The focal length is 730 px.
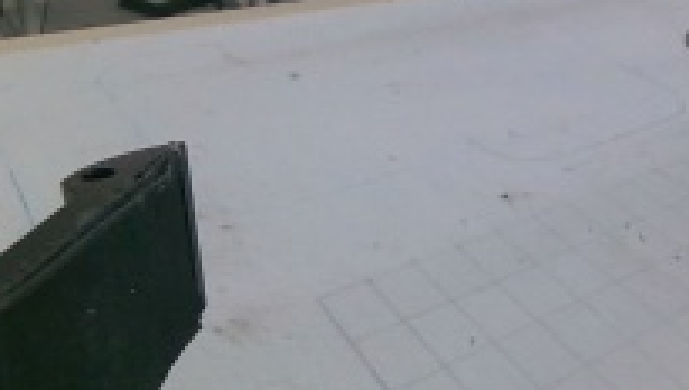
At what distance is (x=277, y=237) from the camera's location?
28.0 cm

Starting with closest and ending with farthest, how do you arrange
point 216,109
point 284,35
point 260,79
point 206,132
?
1. point 206,132
2. point 216,109
3. point 260,79
4. point 284,35

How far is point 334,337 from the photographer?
23.6 centimetres

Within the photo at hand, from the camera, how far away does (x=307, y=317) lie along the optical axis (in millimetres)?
243

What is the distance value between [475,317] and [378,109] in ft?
0.521

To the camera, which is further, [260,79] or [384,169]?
[260,79]

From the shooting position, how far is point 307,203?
30.0 cm

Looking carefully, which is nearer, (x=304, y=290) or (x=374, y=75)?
(x=304, y=290)

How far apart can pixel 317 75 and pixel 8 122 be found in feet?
0.491

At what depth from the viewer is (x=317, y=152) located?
0.335m

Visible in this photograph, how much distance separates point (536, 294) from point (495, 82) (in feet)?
0.607

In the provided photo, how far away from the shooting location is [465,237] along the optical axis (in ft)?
0.921

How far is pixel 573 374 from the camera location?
0.723 ft

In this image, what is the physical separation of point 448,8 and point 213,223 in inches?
11.90

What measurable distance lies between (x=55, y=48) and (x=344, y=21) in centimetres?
17.3

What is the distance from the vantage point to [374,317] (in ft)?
0.796

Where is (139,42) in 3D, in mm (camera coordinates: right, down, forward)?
(-117, -90, 442)

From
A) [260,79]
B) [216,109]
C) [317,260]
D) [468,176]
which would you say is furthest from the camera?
[260,79]

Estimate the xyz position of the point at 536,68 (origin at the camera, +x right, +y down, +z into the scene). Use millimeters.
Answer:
(116, -76, 425)

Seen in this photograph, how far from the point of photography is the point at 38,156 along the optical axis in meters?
0.327

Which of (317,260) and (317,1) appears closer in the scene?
(317,260)

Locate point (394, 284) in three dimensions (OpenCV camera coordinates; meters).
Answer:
(0.018, 0.031, 0.258)

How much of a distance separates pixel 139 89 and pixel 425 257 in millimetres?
193
